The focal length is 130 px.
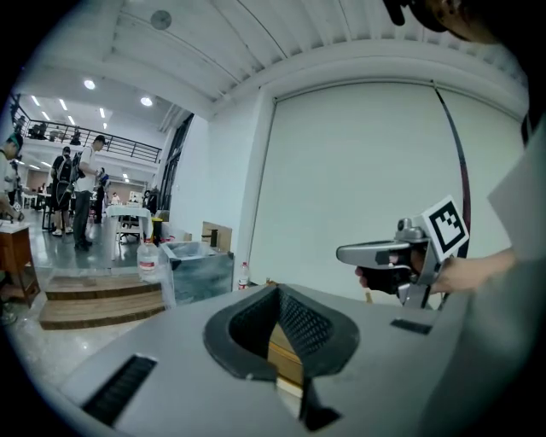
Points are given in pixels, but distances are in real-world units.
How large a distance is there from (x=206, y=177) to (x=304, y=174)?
1.276 m

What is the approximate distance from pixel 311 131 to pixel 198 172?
1.664 metres

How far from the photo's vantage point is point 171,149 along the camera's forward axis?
4269 millimetres

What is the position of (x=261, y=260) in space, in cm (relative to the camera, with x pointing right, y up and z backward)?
(-12.1, -39.8, -117.0)

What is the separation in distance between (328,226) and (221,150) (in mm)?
1484

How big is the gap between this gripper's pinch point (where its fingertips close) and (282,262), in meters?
1.008

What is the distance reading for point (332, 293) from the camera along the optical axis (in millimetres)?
836

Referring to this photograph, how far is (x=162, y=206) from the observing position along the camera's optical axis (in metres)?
3.986

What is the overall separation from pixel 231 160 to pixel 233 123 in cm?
59.7

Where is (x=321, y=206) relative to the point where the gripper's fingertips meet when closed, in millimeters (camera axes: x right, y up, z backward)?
(347, 147, -832)

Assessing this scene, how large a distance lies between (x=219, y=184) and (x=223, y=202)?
0.247m

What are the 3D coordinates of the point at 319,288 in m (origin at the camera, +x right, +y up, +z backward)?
(0.345, -0.541, -0.886)

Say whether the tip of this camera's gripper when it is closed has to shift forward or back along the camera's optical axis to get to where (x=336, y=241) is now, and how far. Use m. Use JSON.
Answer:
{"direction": "forward", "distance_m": 0.754}

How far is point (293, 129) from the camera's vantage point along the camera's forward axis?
1120 mm

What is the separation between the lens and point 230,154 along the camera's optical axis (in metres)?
1.302

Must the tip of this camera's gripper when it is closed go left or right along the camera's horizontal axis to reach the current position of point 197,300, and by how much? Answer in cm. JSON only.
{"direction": "left", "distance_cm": 59.3}

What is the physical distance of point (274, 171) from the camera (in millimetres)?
1189

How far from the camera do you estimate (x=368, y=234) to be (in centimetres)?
75.3

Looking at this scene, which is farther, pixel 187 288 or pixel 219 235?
pixel 219 235

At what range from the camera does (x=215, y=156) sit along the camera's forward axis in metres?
1.495

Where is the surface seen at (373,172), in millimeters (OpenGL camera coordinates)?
(697, 322, -750)

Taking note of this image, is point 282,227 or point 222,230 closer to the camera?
point 282,227

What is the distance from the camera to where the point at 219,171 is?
1384 mm

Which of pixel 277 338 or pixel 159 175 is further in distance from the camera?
pixel 159 175

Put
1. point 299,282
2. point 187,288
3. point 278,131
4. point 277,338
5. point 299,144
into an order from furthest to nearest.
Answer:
point 278,131
point 299,144
point 299,282
point 187,288
point 277,338

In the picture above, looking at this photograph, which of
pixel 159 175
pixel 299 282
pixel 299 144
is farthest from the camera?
pixel 159 175

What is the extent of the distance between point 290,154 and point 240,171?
0.500 m
